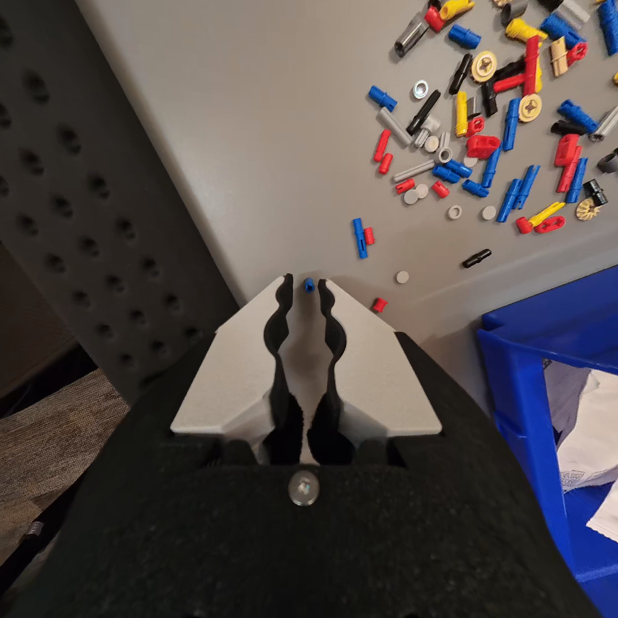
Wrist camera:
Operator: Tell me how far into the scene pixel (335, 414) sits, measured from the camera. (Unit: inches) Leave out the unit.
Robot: 2.9
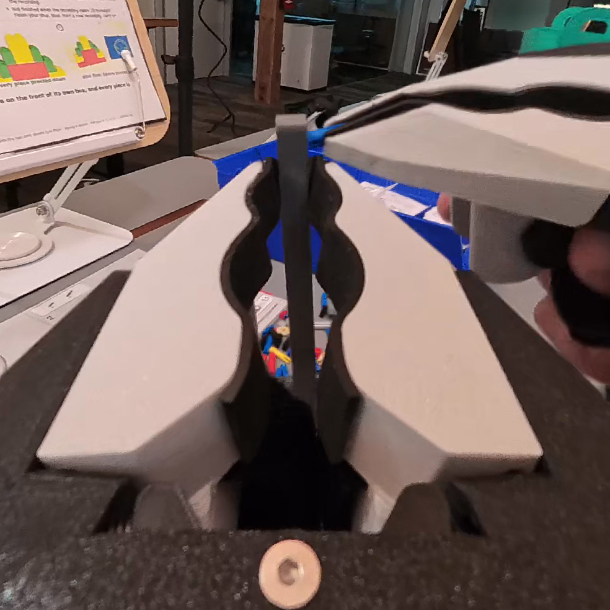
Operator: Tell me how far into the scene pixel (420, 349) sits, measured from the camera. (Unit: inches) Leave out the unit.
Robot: 3.2
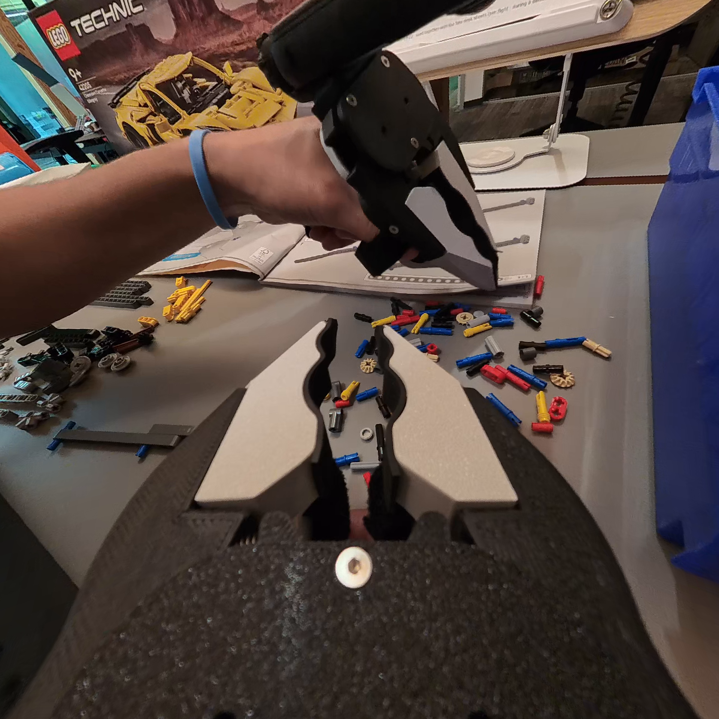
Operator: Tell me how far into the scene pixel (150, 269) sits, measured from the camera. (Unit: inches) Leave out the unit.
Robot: 16.5
